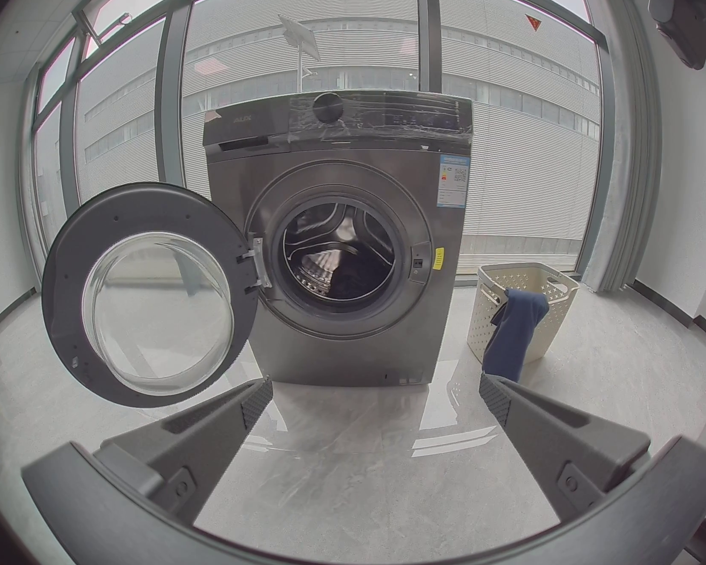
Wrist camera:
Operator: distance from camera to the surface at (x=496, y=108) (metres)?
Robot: 0.876 m
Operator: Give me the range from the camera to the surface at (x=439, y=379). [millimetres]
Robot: 733 mm
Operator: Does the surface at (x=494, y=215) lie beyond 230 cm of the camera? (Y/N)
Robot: N
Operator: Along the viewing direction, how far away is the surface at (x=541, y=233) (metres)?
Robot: 1.203 m
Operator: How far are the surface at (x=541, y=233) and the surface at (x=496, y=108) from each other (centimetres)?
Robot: 90.4 cm
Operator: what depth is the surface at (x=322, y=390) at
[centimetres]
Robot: 72.1 cm
